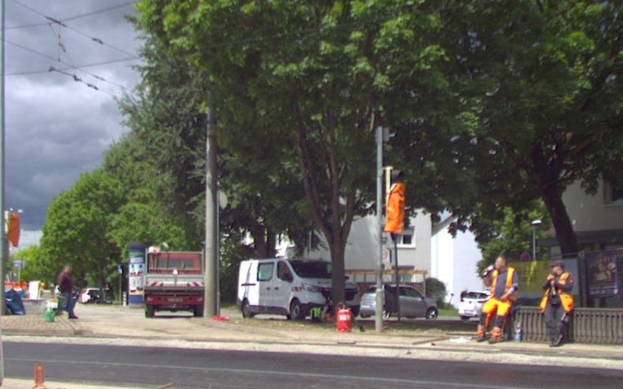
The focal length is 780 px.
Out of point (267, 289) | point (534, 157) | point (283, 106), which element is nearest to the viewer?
point (283, 106)

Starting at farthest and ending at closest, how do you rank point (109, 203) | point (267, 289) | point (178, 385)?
1. point (109, 203)
2. point (267, 289)
3. point (178, 385)

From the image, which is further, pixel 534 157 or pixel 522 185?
pixel 522 185

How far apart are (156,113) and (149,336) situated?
28068 millimetres

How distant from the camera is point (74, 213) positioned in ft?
205

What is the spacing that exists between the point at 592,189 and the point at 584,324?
14887 mm

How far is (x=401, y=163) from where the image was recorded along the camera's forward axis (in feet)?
57.5

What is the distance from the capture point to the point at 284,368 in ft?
35.9

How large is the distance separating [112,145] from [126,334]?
211 ft

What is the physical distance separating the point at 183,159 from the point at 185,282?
1693 cm

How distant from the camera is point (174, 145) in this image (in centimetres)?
4216

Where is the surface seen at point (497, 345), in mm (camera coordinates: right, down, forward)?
(3262, 2599, 13744)

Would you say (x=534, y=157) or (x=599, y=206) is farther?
(x=599, y=206)

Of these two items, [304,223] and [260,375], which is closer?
[260,375]

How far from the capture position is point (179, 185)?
1696 inches

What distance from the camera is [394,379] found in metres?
9.67

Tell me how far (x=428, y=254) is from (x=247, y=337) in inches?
1561

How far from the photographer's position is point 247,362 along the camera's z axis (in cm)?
1152

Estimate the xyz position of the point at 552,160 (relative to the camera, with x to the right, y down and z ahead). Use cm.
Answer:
(930, -123, 3094)

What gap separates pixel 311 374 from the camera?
10.4 m

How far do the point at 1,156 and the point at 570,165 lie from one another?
21.0 m

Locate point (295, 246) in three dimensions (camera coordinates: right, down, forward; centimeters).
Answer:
(-100, 299, 4555)

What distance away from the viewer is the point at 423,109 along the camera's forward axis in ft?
56.3
